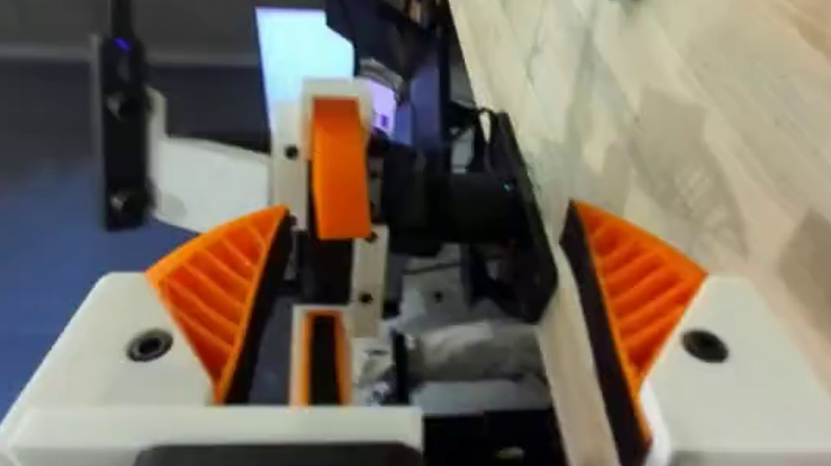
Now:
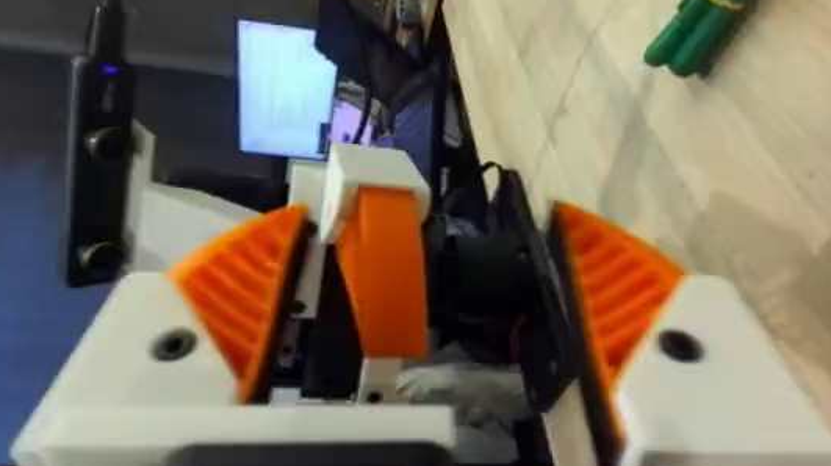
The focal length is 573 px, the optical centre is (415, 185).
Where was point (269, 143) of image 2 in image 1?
hidden
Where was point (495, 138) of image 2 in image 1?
[488, 85]
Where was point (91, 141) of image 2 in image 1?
[113, 104]
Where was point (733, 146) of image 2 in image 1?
[655, 53]
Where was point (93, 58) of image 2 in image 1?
[109, 38]
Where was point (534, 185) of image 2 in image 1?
[519, 122]
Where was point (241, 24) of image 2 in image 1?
[259, 11]
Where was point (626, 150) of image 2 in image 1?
[583, 75]
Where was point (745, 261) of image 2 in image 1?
[668, 151]
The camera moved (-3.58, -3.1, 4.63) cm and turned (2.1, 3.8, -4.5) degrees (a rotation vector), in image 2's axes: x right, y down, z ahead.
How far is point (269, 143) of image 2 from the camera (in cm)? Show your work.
Same point in image 1: hidden, so can't triangulate
Depth ≈ 195.9 cm
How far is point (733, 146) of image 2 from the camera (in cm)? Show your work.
Same point in image 1: (655, 53)
Lens distortion: small
With the camera's turn undone = (655, 53) rotated by (-2.1, -3.8, 4.5) degrees = (618, 95)
Disparity in x = 618 - 733 = -115 px
Pixels from centre = 618 - 415 = 203 px
Depth = (focal length * move right - pixels from centre * move ahead) / disparity = (573 * (-3.58) - 203 * 4.63) / (-115) = (-2051.34 - 939.89) / (-115) = -2991.23 / (-115) = 26.0 cm
